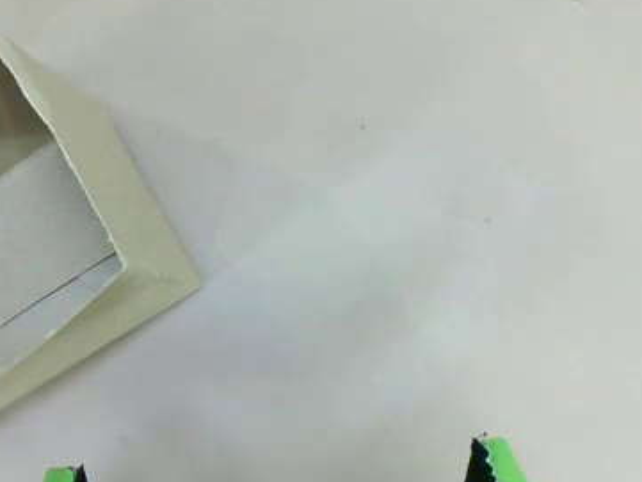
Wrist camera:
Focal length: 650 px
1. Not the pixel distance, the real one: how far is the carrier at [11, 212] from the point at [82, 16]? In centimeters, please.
about 9.2cm
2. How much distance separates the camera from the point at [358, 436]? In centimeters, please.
about 23.1cm
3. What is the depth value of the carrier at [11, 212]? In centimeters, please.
about 24.7cm
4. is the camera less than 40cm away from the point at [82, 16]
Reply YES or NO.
YES
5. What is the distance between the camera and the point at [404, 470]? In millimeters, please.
about 229mm
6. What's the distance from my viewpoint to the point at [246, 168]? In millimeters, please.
about 248mm
